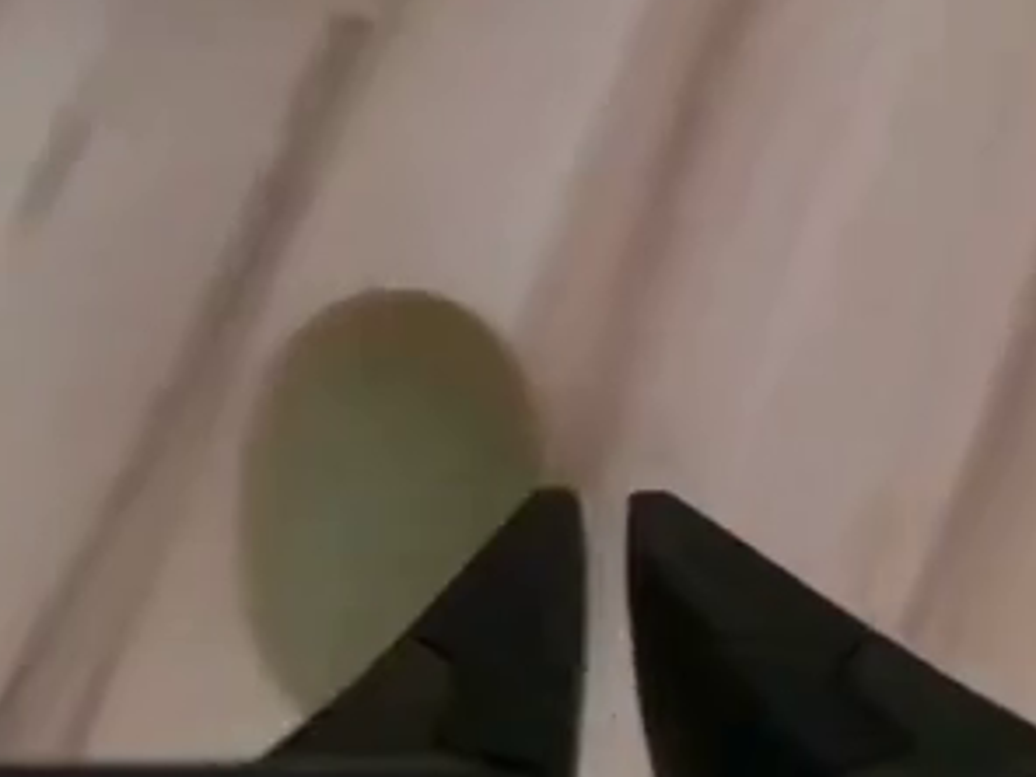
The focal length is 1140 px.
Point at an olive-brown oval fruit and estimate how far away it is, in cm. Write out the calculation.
Position in the image: (376, 502)
Edges: (242, 598), (491, 332)
Span in the image = √((491 − 242)² + (598 − 332)²) = 364 px
True span ≈ 6.7 cm
Depth = focal length × true span ÷ span in the image = 1140 × 6.7 ÷ 364 = 21.0 cm
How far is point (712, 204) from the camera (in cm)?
21.7
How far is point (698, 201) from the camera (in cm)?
21.7
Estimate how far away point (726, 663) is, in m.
0.07
